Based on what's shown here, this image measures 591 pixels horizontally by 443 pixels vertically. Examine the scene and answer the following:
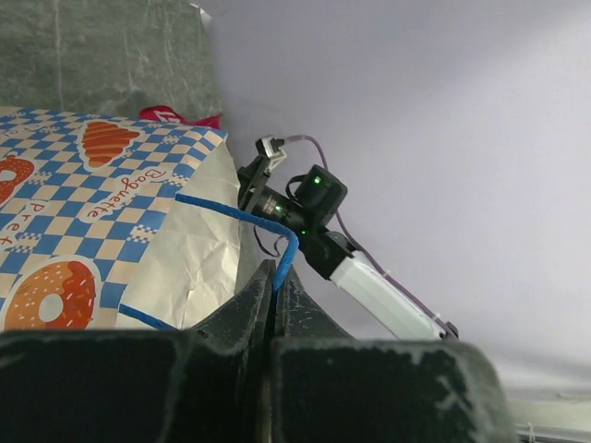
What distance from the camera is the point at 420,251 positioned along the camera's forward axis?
0.792 m

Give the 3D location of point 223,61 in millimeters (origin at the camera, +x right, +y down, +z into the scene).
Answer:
(-166, -381, 842)

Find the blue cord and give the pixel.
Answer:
(235, 214)

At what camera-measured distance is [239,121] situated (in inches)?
33.82

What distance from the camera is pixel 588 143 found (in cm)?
62.9

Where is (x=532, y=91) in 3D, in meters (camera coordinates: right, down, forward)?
(0.424, -0.236, 0.637)

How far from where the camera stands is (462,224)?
745mm

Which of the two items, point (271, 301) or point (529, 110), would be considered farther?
point (529, 110)

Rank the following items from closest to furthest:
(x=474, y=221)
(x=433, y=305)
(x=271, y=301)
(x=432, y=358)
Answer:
(x=432, y=358) → (x=271, y=301) → (x=474, y=221) → (x=433, y=305)

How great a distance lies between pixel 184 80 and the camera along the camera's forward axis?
70.9 centimetres

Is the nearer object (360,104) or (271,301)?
(271,301)

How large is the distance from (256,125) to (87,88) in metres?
0.395

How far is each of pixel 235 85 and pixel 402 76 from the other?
1.234 ft

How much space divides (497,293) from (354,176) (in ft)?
1.304

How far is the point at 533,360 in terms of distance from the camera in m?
0.806

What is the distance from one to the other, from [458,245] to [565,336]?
0.307 metres

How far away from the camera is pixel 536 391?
0.834 metres

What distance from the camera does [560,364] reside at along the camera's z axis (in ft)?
2.604
